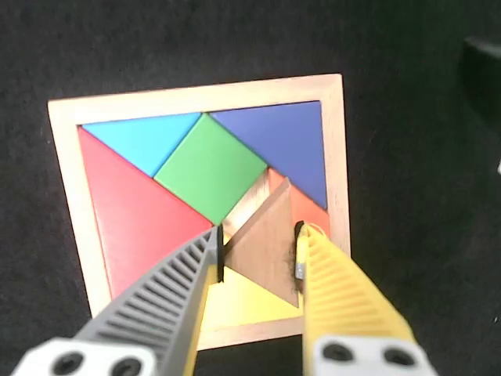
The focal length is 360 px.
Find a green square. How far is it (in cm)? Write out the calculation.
Location: (210, 166)
Endpoints: (186, 203), (236, 138)
Span in the image = √((236 - 186)² + (203 - 138)²) = 82 px
Physical span ≈ 3.6 cm
Distance = focal length · physical span / span in the image = 360 · 3.6 / 82 = 15.8 cm
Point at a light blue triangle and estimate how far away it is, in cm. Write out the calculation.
Location: (145, 141)
Endpoints: (141, 118), (147, 174)
Span in the image = √((147 - 141)² + (174 - 118)²) = 56 px
Physical span ≈ 2.3 cm
Distance = focal length · physical span / span in the image = 360 · 2.3 / 56 = 14.8 cm
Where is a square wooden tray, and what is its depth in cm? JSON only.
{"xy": [196, 98], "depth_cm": 15.2}
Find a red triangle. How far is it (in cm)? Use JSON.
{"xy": [137, 223], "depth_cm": 15.7}
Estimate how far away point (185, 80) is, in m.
0.15
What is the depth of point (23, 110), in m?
0.15
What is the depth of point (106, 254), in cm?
15.8
